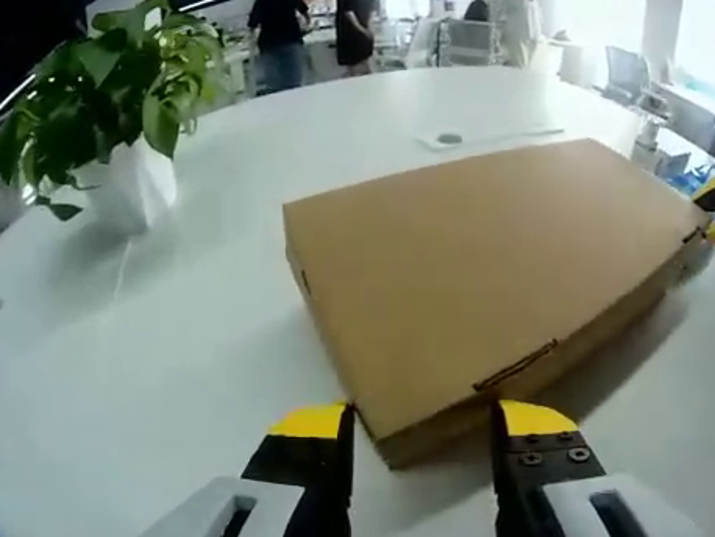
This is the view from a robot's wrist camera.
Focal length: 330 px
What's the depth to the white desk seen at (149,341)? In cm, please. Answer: 25.6 cm
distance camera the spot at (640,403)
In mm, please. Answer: 150 mm
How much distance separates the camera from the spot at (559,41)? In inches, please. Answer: 120.8 in
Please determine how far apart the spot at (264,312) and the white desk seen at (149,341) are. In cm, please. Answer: 12.3 cm
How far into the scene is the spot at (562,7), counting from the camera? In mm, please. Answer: 2985 mm
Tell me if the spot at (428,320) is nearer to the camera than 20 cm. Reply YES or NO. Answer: YES
